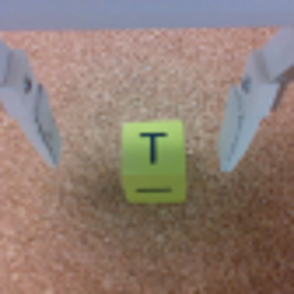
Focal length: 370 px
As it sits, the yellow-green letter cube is 35 mm tall.
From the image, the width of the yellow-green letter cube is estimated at 31 mm.
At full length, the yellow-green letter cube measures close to 45 mm.
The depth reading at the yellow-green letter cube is 198 mm.
